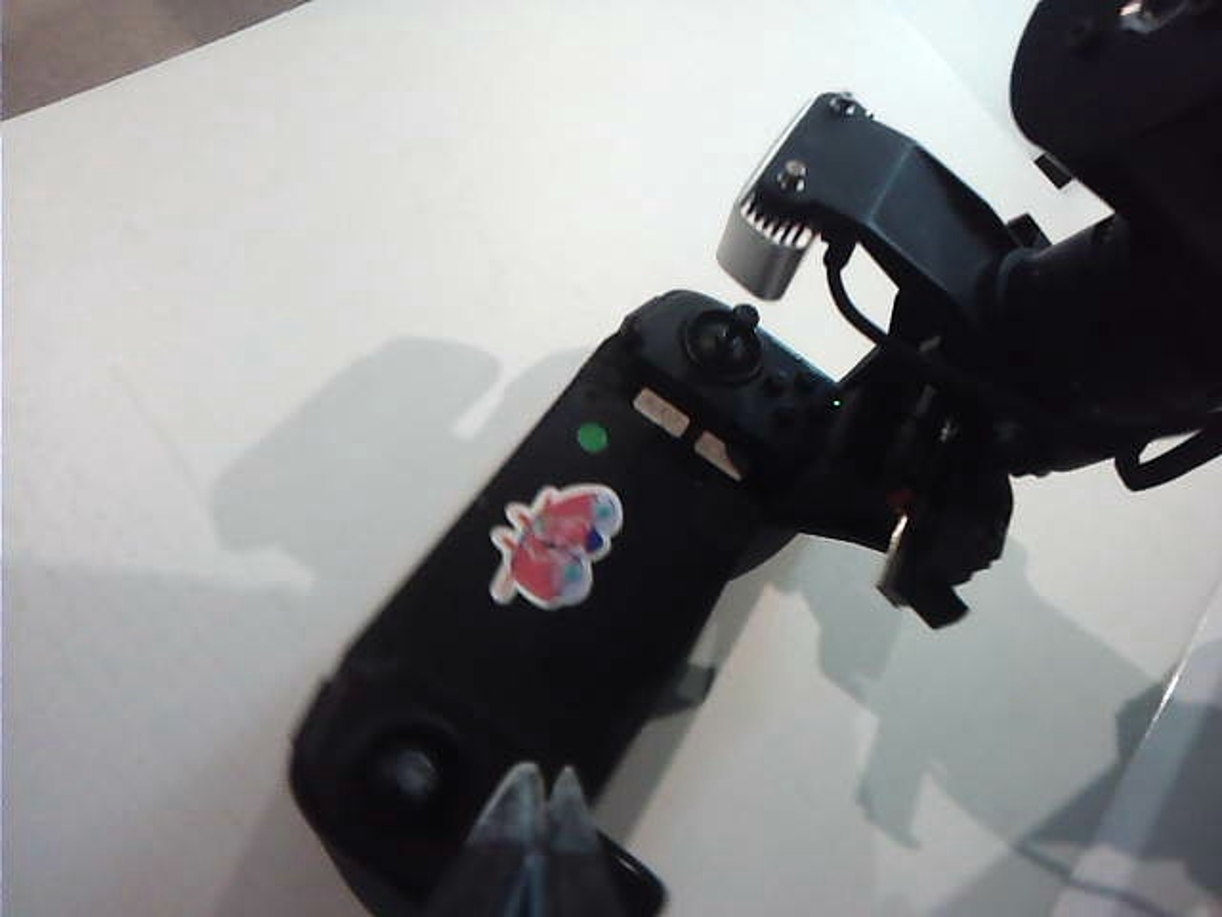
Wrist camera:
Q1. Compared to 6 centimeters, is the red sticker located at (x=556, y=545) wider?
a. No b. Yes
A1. a

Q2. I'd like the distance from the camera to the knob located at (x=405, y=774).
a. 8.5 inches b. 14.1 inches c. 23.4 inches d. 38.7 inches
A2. a

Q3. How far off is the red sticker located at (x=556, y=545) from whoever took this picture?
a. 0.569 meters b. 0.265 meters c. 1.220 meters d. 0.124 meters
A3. b

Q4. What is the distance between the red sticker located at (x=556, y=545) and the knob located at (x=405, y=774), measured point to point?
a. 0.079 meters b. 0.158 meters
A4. a

